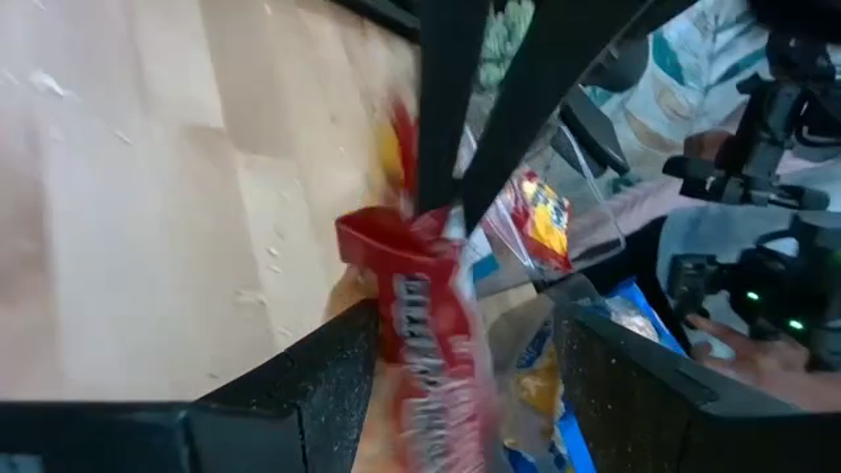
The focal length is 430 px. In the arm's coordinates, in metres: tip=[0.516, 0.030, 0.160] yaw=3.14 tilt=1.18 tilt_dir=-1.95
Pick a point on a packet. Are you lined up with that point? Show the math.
Packet: pixel (423, 344)
Where the gripper would land if lowered straight down: (224, 438)
Gap right in the picture: about -0.011 m, ignoring height (the point only appears right of the landing spot because of the viewpoint)
Gap up in the picture: about -0.011 m, ignoring height (the point only appears above the landing spot because of the viewpoint)
Picture right, in the arm's axes = (cos(yaw), sin(yaw)) = (cos(3.14), sin(3.14)) = (-1.000, 0.002)
Picture up, in the arm's axes = (-sin(yaw), cos(yaw)) = (-0.002, -1.000)
Move = gap right * picture right + gap up * picture up = -0.011 * (-1.000, 0.002) + (-0.011) * (-0.002, -1.000) = (0.011, 0.011) m
New position = tip + move = (0.516, 0.030) + (0.011, 0.011) = (0.527, 0.041) m
Distance to move = sqrt(0.011^2 + 0.011^2) = 0.016 m
Lined up (within 0.02 m)? 0.016 < 0.02, so yes
